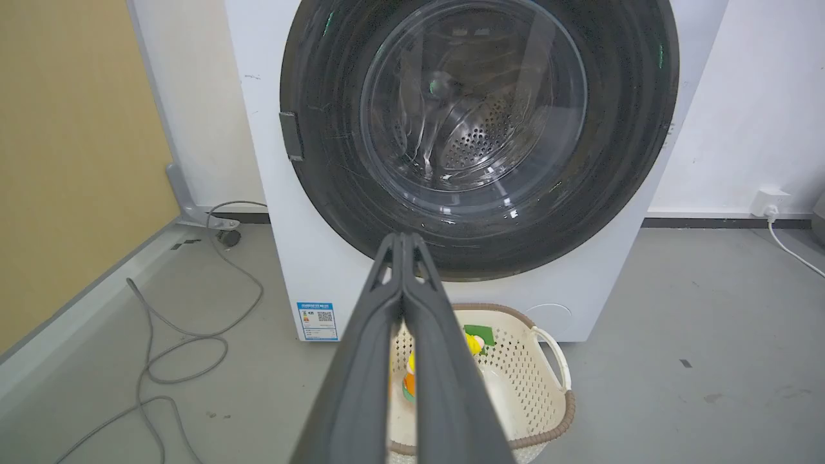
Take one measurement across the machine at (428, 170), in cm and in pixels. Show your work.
True size ≈ 60.5 cm
Edge pixels: (260, 170), (662, 170)
Apparent size = 662 − 260 = 402 px
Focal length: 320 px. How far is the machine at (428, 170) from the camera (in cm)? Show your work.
Distance from the camera = focal length × true size / apparent size = 320 × 60.5 / 402 = 48.2 cm
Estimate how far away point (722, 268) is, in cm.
92.0
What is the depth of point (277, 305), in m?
0.81
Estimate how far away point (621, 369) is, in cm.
64.3
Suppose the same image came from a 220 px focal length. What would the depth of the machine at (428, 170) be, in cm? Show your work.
Distance from the camera = focal length × true size / apparent size = 220 × 60.5 / 402 = 33.1 cm
